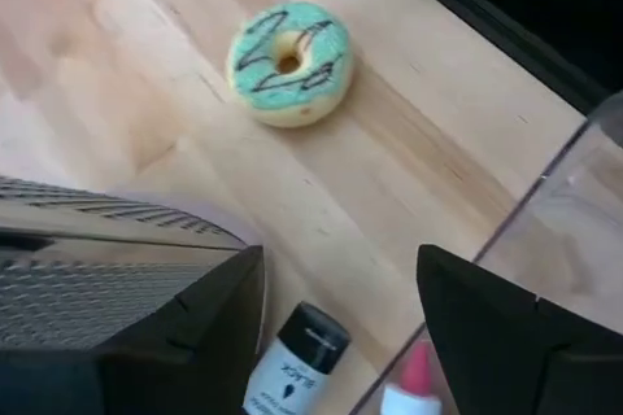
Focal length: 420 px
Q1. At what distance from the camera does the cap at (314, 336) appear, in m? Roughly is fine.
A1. ~0.21 meters

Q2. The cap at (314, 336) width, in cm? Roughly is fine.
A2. ~3 centimeters

